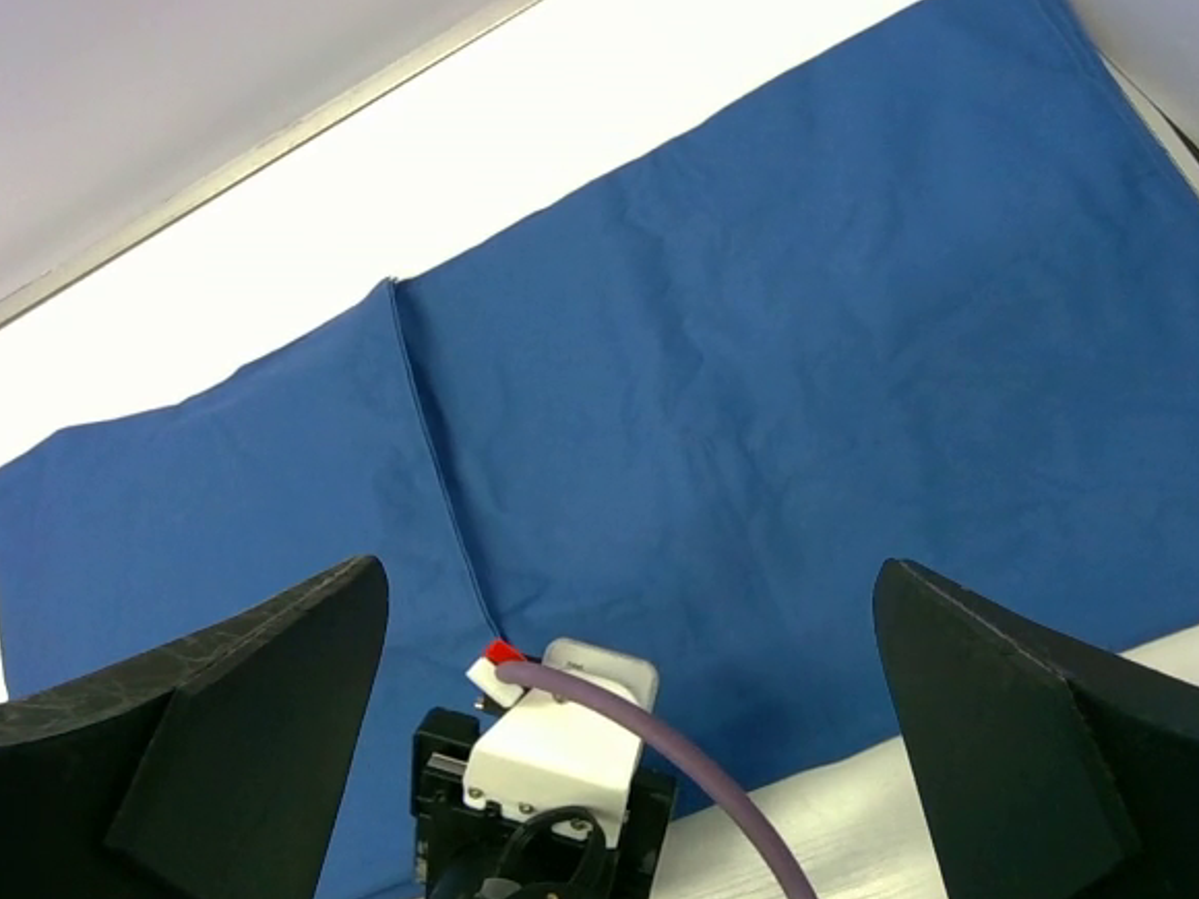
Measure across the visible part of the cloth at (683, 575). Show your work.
Real span ≈ 36.4 cm
Endpoints: (511, 229), (783, 774)
Span in the image = √((783 − 511)² + (774 − 229)²) = 609 px
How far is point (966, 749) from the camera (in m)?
0.11
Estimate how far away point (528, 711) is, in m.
0.28
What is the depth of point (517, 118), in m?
0.55
